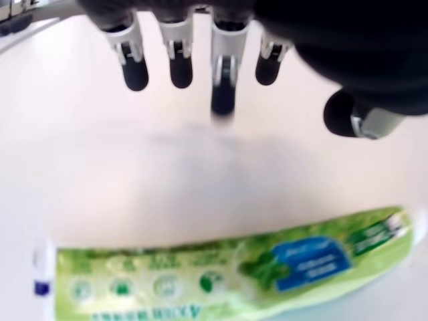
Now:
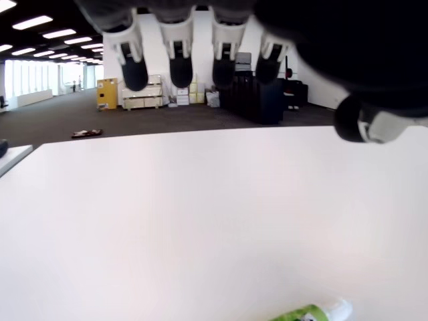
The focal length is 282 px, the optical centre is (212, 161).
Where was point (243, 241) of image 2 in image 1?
[299, 119]
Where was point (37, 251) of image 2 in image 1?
[41, 104]
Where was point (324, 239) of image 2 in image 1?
[385, 142]
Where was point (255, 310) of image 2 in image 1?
[318, 198]
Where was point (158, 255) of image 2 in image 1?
[196, 113]
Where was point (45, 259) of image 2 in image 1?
[49, 111]
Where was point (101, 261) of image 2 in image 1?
[121, 113]
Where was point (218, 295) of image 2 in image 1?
[272, 170]
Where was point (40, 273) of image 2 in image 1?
[37, 126]
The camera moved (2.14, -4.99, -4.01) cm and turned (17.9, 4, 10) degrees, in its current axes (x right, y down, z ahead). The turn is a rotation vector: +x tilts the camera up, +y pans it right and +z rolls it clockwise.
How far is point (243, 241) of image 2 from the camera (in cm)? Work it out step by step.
In image 1: (299, 119)
Lens distortion: too large to triangulate
Estimated depth ~ 24.5 cm
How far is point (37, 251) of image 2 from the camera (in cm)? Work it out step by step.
In image 1: (41, 104)
Lens distortion: too large to triangulate
Estimated depth ~ 21.0 cm
